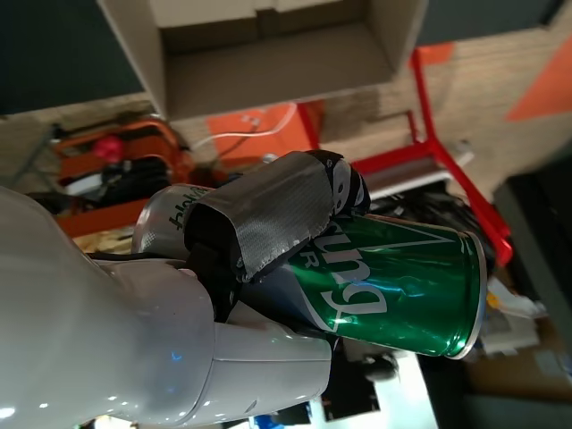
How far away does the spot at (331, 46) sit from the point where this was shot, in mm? About 357 millimeters
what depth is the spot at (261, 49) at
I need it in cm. About 35.7 centimeters
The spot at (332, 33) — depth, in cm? About 36.5 centimeters
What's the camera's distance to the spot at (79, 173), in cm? About 139.6 centimeters
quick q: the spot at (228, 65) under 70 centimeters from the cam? Yes
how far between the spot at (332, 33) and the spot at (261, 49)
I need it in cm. About 7.6 centimeters
